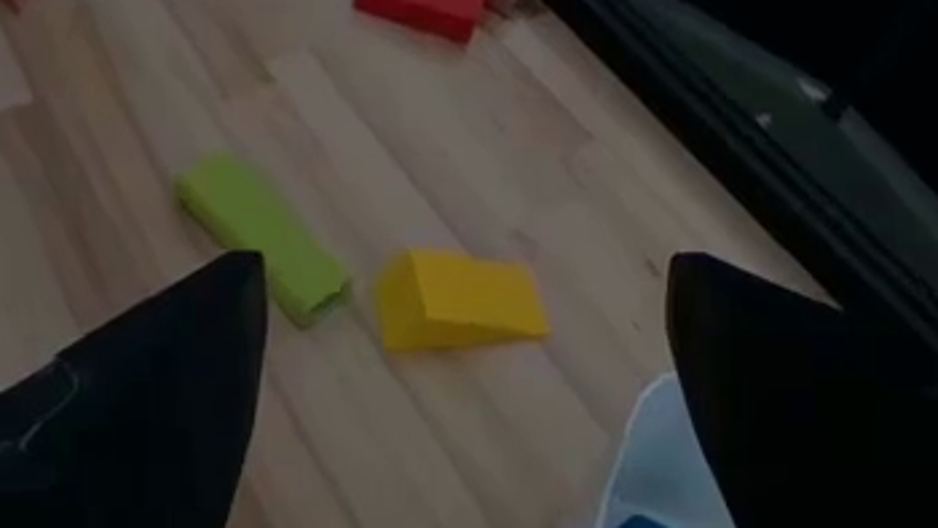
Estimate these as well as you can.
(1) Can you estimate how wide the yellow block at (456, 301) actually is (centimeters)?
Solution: 3.3 centimeters
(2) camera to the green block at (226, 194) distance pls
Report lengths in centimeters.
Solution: 32.8 centimeters
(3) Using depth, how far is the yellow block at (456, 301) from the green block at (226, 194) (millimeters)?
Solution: 95 millimeters
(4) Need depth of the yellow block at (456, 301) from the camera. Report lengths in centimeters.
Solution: 31.1 centimeters
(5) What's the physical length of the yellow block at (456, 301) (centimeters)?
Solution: 6.1 centimeters
